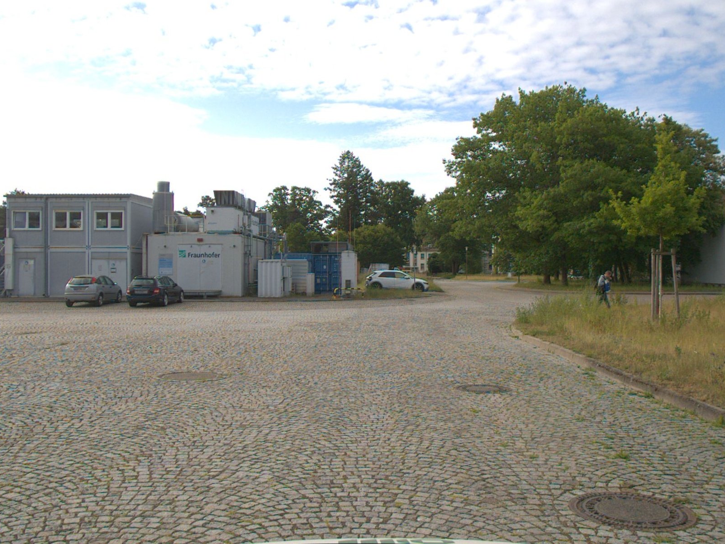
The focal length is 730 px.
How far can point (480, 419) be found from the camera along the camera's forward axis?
787 cm

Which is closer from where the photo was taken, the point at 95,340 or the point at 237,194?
the point at 95,340

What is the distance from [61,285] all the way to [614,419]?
40.4 meters

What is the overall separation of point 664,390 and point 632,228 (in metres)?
12.5

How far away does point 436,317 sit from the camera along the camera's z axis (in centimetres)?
2739

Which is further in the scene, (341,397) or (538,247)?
(538,247)

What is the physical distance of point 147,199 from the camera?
45388 millimetres

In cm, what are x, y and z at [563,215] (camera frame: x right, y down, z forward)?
(1763, -471, 6415)

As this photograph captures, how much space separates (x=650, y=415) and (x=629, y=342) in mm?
6409

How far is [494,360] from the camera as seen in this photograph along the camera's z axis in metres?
13.4

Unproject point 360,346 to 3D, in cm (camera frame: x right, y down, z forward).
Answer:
(-5, 152, 1570)

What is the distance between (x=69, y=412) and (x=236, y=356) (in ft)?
18.6

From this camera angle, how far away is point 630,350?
13711 millimetres

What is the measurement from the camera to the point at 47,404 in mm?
8212

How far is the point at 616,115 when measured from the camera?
5498 cm

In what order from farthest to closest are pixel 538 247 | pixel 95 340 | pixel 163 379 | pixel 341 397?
pixel 538 247 → pixel 95 340 → pixel 163 379 → pixel 341 397

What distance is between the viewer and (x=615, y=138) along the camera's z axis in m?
54.6

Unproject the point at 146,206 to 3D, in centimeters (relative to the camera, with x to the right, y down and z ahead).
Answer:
(-1343, -387, 4531)

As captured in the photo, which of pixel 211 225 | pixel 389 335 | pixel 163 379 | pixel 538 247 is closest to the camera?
pixel 163 379

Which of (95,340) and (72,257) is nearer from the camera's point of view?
(95,340)

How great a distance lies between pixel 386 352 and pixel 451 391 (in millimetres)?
4615

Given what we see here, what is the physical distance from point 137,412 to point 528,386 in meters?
5.32

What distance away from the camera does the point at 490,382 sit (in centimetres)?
1086
